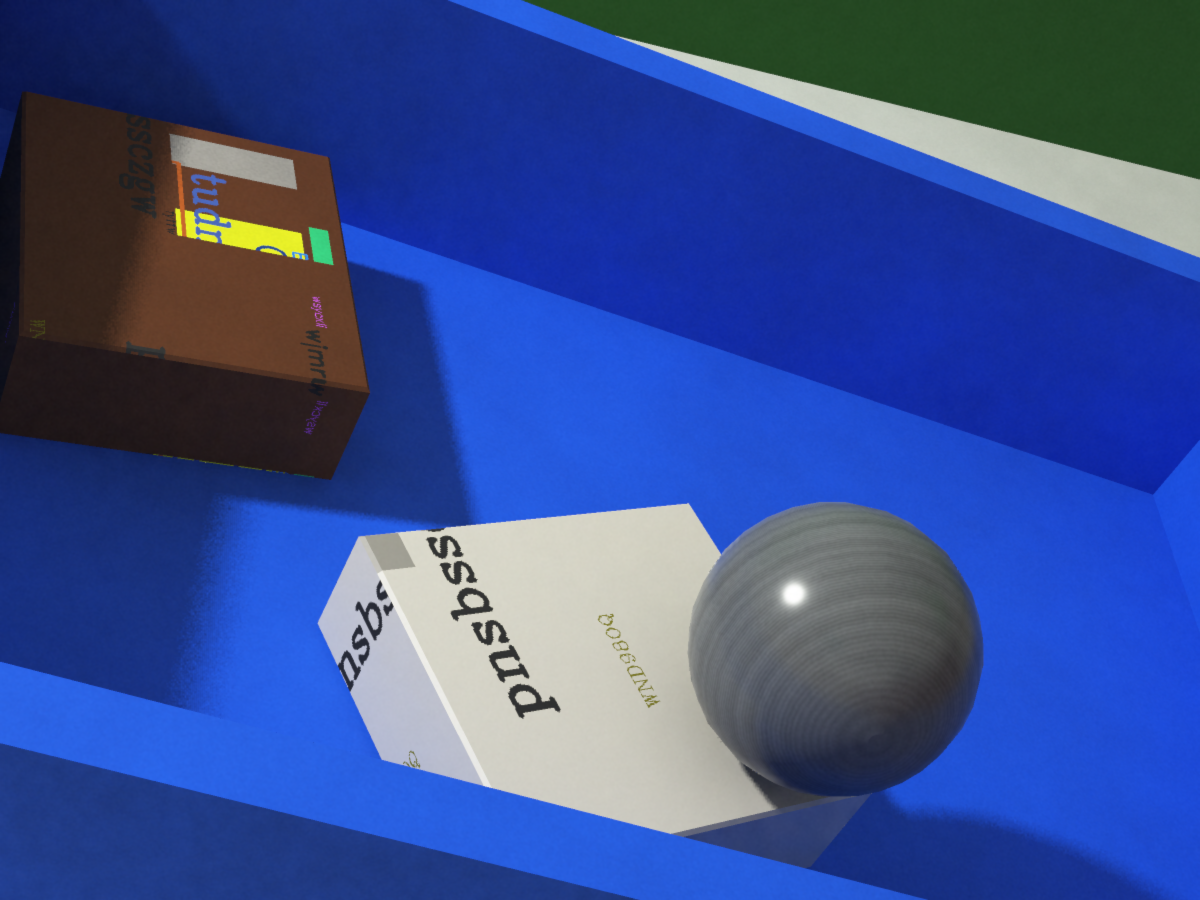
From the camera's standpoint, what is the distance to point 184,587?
1.253 ft

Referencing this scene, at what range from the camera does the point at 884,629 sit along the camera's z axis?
0.333 m

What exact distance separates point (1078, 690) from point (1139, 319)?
0.109 meters

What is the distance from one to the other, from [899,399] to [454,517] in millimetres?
163

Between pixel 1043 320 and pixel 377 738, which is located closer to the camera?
pixel 377 738

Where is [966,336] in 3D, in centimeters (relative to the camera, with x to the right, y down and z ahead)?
(10.3, -3.2, 52.1)

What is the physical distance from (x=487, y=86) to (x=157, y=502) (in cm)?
14.1

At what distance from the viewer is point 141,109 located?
47.0 centimetres

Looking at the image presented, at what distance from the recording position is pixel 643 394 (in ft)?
1.618

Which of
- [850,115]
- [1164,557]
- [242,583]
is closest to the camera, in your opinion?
[242,583]

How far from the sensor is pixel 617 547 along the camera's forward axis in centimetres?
40.0

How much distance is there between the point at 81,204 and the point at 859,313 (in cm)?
21.5

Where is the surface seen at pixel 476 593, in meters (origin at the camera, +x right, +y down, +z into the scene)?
(-0.025, 0.029, 0.373)

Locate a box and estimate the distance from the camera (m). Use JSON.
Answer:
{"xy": [174, 293], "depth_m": 0.400}

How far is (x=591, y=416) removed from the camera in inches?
18.80

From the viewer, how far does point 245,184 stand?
438 mm

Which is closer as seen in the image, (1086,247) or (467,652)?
(467,652)

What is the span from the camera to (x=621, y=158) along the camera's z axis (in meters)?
0.481
